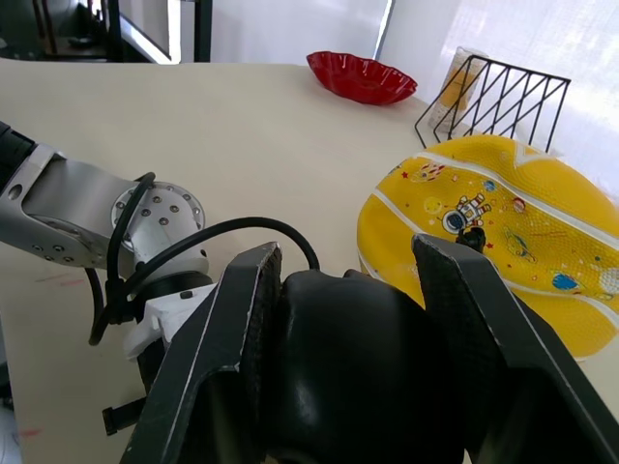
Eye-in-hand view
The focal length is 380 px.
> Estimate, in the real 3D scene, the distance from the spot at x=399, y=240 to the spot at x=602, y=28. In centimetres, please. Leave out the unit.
65.5
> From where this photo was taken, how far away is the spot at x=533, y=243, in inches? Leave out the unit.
9.4
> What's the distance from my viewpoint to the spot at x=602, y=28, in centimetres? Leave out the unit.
63.7
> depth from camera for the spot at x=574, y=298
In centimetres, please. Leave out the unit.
22.2
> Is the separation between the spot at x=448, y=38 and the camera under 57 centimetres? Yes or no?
no
